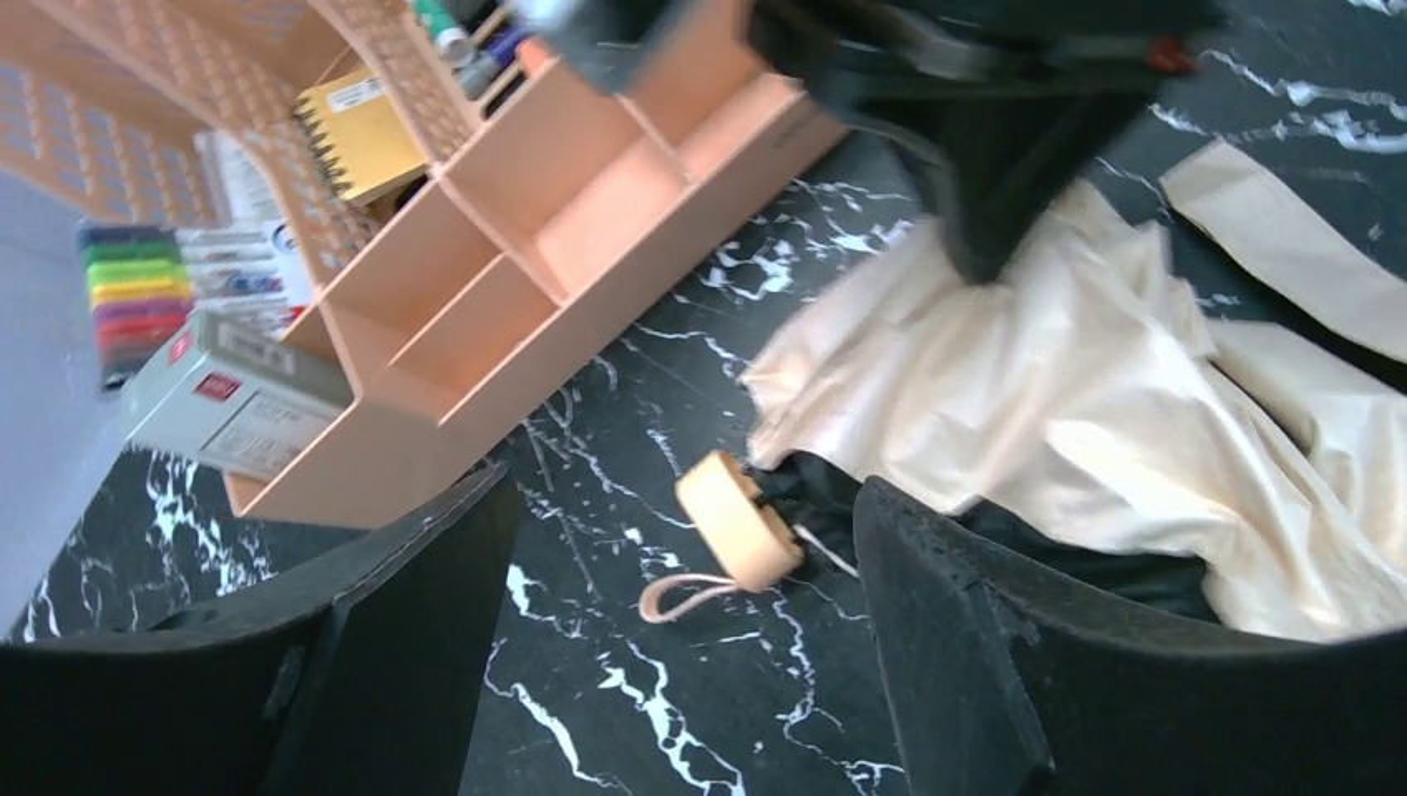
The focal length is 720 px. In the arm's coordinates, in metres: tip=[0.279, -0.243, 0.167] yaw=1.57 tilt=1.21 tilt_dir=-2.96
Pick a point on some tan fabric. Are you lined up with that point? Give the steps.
Tan fabric: pixel (1027, 393)
Going straight down, the gripper lands at: (848, 550)
Gap right in the picture ≈ 0.070 m
Gap up in the picture ≈ 0.037 m
Picture right, in the arm's axes = (cos(yaw), sin(yaw)) = (cos(1.57), sin(1.57)) = (0.001, 1.000)
Picture up, in the arm's axes = (-sin(yaw), cos(yaw)) = (-1.000, 0.001)
Move = gap right * picture right + gap up * picture up = 0.070 * (0.001, 1.000) + 0.037 * (-1.000, 0.001) = (-0.037, 0.070) m
New position = tip + move = (0.279, -0.243) + (-0.037, 0.070) = (0.242, -0.173) m
Length of the move = sqrt((-0.037)^2 + 0.070^2) = 0.079 m
Lined up (within 0.02 m)? 0.079 >= 0.02, so no
